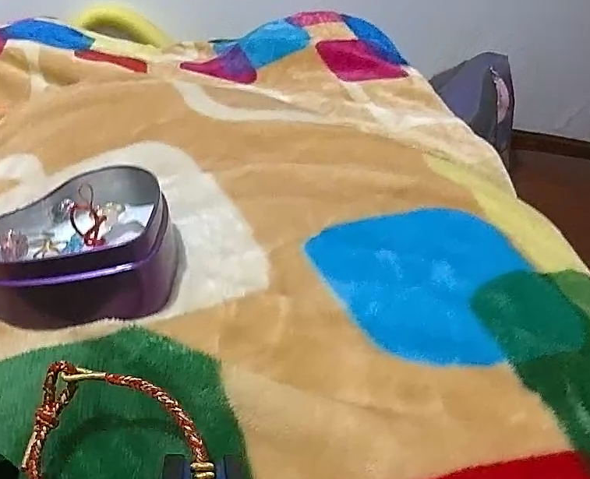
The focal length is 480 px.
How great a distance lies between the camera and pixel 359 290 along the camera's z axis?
194 millimetres

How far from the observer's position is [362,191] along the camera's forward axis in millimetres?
257

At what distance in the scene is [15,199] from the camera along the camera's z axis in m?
0.277

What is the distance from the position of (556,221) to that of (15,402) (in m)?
1.520

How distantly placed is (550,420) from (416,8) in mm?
1516

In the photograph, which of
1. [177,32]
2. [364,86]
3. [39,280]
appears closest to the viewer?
[39,280]

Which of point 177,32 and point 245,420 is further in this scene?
point 177,32

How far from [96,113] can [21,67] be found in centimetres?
33.7

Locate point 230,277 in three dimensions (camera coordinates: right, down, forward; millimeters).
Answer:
(-28, 16, 206)

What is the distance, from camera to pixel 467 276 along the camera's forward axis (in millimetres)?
204

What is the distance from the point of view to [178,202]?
25.9 cm

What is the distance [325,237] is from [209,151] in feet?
0.378

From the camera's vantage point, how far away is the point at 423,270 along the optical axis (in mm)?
206

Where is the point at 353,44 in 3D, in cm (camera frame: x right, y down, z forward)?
(9.8, -29.6, 68.6)

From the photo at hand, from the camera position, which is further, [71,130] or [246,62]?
[246,62]

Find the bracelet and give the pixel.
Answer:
(116, 438)

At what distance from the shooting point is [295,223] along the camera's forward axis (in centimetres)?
23.6

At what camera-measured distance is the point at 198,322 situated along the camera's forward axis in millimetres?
180
